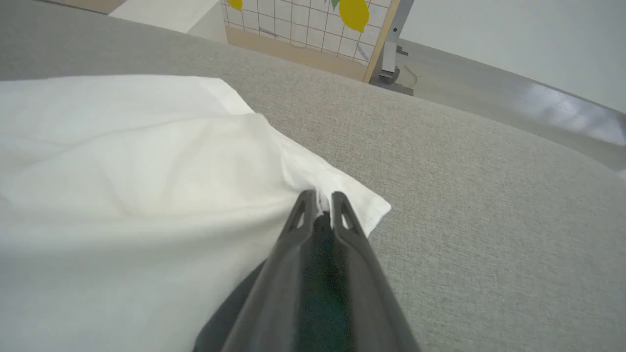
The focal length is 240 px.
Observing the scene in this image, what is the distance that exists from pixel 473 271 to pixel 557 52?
96.6cm

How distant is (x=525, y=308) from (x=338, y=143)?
17.5cm

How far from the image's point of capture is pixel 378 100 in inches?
9.87

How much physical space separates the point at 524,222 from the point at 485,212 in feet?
0.115

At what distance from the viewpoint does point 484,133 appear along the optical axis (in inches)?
9.75

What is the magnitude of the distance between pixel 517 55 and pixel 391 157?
0.890 metres

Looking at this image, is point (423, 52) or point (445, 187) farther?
point (423, 52)

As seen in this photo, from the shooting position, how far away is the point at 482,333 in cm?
14.2

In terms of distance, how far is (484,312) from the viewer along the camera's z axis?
0.149 m

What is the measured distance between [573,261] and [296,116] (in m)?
0.256

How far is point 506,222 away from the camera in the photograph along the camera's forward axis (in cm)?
18.9

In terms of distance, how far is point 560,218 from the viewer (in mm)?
202

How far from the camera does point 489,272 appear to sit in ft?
0.536

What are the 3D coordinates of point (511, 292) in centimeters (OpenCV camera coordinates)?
(13.6, 8.1, 15.8)

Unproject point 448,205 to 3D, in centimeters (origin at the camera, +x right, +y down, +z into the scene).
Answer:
(10.7, 2.5, 18.8)

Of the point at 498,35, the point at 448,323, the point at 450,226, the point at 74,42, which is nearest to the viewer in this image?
the point at 448,323

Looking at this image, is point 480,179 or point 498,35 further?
point 498,35

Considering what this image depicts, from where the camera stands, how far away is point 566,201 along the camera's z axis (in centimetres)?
21.5

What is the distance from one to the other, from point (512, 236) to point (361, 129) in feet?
0.481

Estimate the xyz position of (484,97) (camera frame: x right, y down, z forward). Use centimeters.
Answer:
(64.3, -28.3, 87.8)

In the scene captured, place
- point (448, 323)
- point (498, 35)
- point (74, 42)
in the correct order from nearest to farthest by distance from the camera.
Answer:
point (448, 323)
point (74, 42)
point (498, 35)

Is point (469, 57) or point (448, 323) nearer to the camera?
point (448, 323)

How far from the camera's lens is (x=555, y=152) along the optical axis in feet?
0.816
